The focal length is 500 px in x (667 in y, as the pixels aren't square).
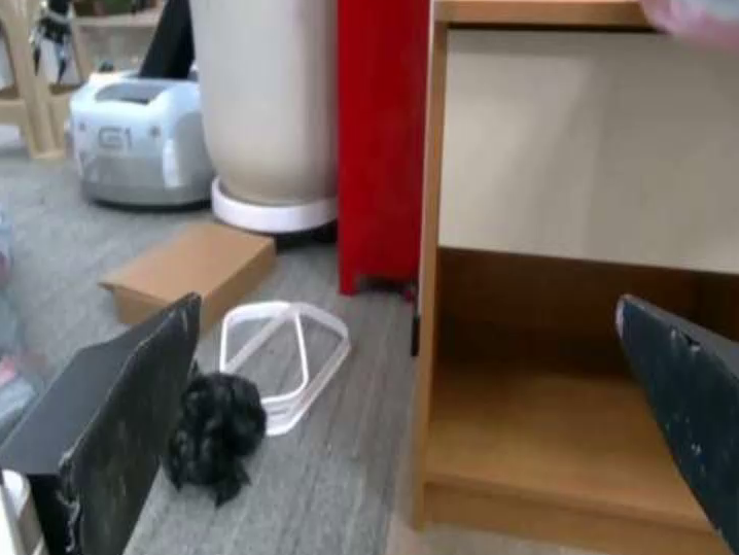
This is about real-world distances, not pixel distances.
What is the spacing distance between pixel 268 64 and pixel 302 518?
2.253 feet

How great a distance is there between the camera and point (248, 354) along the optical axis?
83.0cm

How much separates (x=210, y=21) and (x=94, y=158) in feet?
1.81

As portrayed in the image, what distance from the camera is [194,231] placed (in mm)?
1144

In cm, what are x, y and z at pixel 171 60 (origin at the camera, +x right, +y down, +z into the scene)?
(-57.5, -47.2, 146.8)

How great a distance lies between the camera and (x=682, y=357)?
0.10m

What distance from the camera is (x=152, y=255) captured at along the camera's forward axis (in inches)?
40.99

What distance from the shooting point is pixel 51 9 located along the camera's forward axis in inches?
52.13

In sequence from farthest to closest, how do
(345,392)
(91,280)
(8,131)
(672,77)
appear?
1. (8,131)
2. (91,280)
3. (345,392)
4. (672,77)

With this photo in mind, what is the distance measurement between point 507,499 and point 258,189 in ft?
2.51

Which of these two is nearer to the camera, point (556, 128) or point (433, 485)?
point (556, 128)

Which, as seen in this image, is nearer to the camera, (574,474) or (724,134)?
(724,134)

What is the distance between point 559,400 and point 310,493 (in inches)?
13.22

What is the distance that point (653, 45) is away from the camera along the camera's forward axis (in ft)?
1.30

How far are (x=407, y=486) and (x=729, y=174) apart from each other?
42.8cm

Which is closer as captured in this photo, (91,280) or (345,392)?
(345,392)

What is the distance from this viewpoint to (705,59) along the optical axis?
0.39 metres

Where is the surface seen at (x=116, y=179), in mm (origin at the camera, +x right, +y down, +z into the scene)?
(-679, -197, 1351)

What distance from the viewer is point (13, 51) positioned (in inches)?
68.36

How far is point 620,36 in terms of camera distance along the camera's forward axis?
1.305ft

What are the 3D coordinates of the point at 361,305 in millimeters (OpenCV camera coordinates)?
(-15, 42, 1003)

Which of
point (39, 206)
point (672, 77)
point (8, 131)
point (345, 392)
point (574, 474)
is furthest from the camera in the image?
point (8, 131)

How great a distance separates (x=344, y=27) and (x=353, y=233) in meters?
0.29
